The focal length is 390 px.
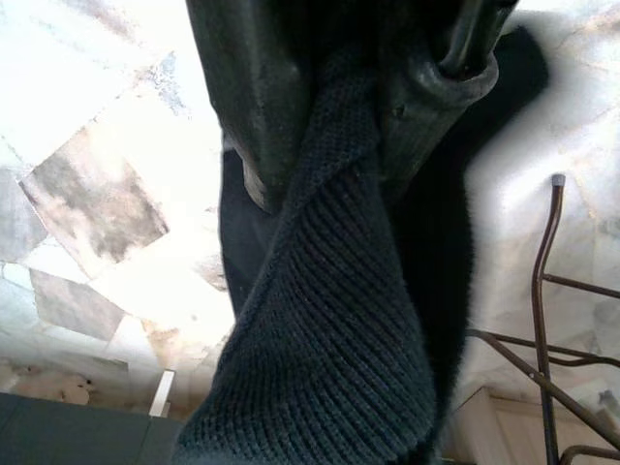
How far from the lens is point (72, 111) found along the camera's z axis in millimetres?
777

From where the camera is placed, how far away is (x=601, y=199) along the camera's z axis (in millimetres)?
889

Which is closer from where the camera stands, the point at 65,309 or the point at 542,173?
the point at 542,173

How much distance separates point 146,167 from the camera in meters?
0.85

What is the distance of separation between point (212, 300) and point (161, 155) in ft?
1.49

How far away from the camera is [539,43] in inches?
27.06

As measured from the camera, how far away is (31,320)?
1.20 m

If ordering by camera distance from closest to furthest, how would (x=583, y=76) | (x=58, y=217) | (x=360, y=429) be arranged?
(x=360, y=429)
(x=583, y=76)
(x=58, y=217)

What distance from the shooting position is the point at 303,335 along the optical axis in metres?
0.06

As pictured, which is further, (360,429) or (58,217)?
(58,217)

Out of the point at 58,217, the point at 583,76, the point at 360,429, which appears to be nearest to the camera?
the point at 360,429

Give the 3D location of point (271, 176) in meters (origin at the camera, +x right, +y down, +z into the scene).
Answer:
(-0.006, -0.011, 0.070)

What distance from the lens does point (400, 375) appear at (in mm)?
57

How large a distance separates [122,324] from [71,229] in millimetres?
369

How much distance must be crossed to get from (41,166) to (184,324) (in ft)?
1.89

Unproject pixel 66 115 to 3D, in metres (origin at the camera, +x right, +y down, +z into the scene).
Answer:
(-0.493, -0.256, 0.782)

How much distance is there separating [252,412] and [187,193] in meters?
0.88

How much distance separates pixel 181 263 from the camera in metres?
1.02

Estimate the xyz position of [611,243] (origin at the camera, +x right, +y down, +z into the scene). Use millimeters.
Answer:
(780, 8, 972)

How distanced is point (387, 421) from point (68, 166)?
984 mm

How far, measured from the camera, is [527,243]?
3.180 ft

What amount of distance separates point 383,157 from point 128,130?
2.819 feet

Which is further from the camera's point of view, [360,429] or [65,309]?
[65,309]
